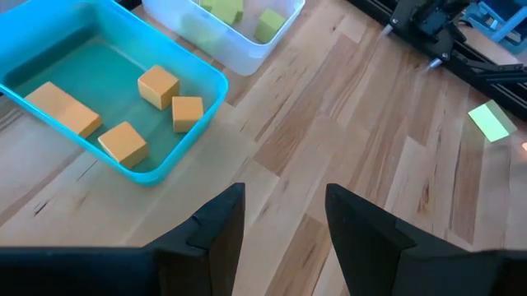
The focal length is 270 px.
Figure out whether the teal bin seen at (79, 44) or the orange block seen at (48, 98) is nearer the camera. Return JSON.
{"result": "orange block"}
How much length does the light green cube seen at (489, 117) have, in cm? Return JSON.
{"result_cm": 6.2}
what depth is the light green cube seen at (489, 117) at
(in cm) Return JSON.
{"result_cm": 43.8}
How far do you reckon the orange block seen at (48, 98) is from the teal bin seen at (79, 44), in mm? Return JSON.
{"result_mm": 82}
